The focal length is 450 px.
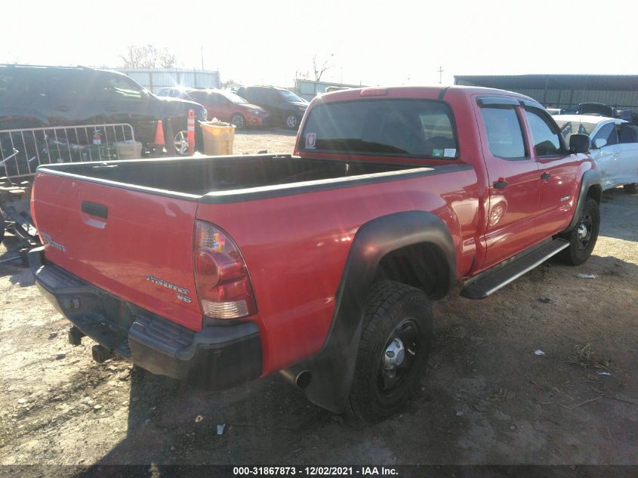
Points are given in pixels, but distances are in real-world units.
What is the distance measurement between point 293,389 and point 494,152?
2292 millimetres

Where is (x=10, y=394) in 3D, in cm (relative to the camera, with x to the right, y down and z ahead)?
(-192, 97, 281)

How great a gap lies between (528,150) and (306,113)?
201cm

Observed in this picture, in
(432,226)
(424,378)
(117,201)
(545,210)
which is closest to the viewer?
(117,201)

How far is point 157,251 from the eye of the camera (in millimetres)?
2016

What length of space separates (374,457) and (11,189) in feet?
16.8

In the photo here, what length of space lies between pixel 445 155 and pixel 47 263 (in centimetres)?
281

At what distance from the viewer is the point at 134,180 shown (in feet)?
10.5

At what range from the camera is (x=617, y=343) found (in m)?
3.69

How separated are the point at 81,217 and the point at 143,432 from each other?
1.25 metres

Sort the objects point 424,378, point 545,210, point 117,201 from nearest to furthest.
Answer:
point 117,201, point 424,378, point 545,210

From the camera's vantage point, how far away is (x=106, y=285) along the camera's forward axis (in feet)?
7.88

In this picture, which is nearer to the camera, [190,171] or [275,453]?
[275,453]

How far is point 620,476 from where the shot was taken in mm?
2336

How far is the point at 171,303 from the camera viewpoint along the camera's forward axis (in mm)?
2041

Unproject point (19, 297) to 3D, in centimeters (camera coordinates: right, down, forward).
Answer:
(-275, 53, 414)

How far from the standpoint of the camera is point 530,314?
165 inches

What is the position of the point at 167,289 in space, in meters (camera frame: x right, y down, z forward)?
(-0.68, 0.23, 2.03)

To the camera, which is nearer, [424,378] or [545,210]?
[424,378]

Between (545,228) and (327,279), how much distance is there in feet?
9.98

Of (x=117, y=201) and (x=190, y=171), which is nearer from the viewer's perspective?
(x=117, y=201)

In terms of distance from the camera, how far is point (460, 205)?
3010 mm

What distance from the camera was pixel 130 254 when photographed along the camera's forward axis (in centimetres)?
216
